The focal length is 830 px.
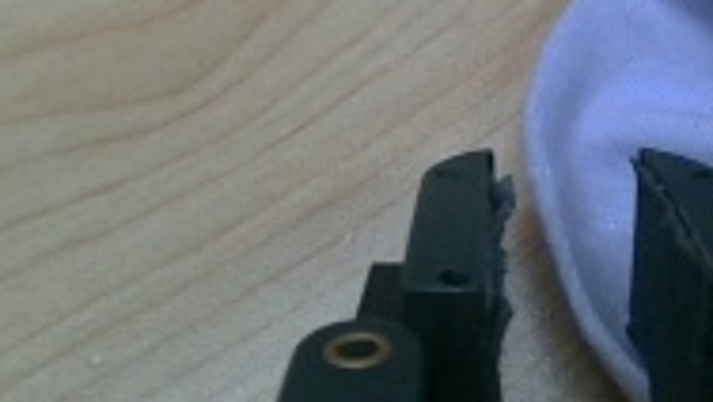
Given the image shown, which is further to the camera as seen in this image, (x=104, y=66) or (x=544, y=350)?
(x=104, y=66)

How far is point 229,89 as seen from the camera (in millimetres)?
131

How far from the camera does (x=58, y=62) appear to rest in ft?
0.445

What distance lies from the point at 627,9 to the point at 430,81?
1.29 inches

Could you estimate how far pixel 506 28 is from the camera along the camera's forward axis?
0.131 m

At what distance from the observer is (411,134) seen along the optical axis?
0.408ft

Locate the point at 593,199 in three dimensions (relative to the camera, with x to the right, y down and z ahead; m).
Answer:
(0.030, 0.000, 0.103)

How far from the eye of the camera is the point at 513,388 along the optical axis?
4.20 inches

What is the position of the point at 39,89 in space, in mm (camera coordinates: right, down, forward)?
(-48, -17, 134)

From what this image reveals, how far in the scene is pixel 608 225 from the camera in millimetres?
104

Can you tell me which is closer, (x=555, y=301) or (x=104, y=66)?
(x=555, y=301)

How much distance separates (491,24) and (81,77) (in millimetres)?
64

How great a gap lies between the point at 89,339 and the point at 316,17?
0.194 ft

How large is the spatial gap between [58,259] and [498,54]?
7.1 cm

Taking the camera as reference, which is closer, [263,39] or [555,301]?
[555,301]

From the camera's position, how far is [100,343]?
11.5 centimetres

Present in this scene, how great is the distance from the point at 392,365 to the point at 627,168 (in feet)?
0.180

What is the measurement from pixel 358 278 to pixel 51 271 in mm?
42

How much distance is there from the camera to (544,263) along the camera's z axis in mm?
109

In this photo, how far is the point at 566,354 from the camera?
0.107 meters

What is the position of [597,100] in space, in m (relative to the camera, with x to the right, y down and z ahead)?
(0.036, -0.015, 0.118)
